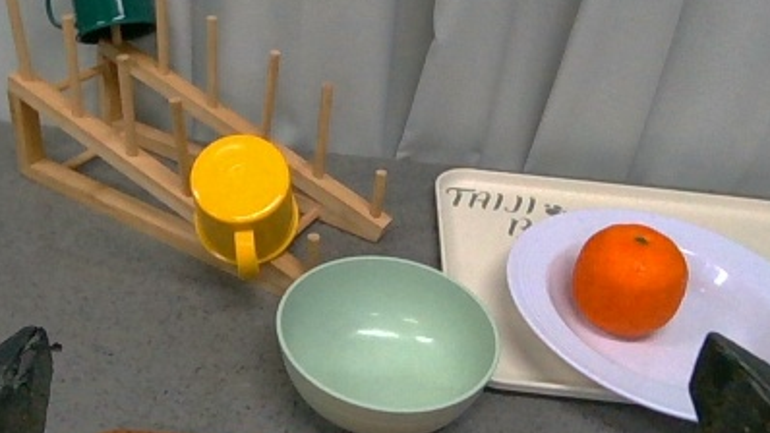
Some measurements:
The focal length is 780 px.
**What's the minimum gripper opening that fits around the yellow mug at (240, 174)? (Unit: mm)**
65 millimeters

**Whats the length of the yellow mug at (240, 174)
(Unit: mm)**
94 millimeters

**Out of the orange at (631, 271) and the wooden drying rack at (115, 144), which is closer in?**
the orange

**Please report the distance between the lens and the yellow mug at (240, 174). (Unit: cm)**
51.6 centimeters

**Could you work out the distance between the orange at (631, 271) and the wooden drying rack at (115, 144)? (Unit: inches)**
15.4 inches

